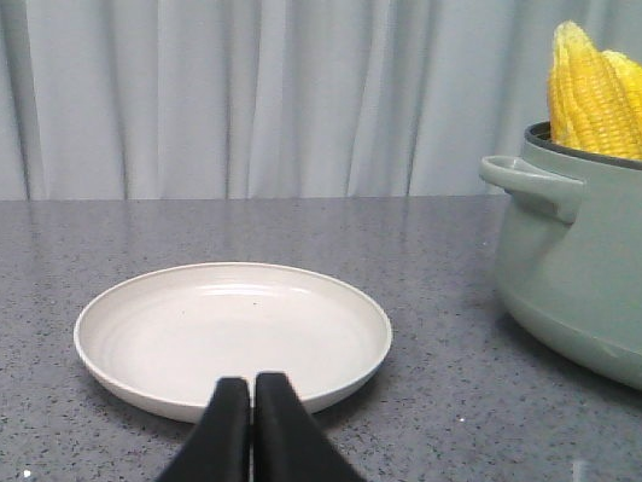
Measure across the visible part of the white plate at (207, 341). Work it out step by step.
Real size ≈ 18.8 cm
Edges: (79, 352), (390, 326)
Size in the image = √((390 - 79)² + (352 - 326)²) = 312 px
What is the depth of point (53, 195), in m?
0.76
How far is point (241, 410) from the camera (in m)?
0.10
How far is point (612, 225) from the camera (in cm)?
32.2
